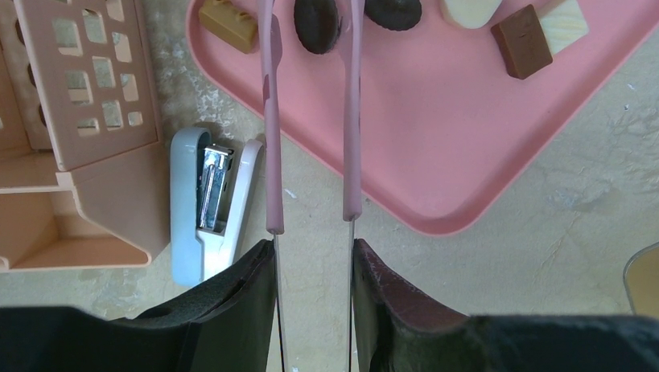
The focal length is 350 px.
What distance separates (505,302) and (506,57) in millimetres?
181

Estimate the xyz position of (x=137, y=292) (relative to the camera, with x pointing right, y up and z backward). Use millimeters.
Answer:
(-142, -78, -254)

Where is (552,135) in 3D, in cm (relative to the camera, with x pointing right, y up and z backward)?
(13.9, 3.2, -21.3)

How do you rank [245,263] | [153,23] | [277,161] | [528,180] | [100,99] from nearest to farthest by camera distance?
[245,263]
[277,161]
[100,99]
[153,23]
[528,180]

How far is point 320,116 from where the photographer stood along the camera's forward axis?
220 millimetres

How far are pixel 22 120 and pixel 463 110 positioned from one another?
27.4 centimetres

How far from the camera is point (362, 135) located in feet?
0.735

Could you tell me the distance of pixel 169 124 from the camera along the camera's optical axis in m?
0.220

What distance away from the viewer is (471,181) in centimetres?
23.4

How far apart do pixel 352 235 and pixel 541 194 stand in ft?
0.446

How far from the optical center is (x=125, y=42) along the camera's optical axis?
0.618 ft

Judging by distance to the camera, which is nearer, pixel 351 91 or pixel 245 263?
pixel 245 263

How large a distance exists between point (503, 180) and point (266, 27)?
176 mm

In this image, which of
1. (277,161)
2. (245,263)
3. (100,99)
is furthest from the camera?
(100,99)

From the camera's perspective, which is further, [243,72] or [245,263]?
[243,72]

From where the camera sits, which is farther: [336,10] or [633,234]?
[633,234]

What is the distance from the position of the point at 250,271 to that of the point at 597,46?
0.803ft

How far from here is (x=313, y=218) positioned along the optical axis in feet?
0.791

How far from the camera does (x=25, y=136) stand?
0.213 m

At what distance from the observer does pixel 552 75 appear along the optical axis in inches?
8.46

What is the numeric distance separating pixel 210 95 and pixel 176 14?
1.93 inches

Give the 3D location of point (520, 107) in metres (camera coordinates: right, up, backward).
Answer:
(0.123, 0.051, -0.220)

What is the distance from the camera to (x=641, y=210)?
0.245 meters
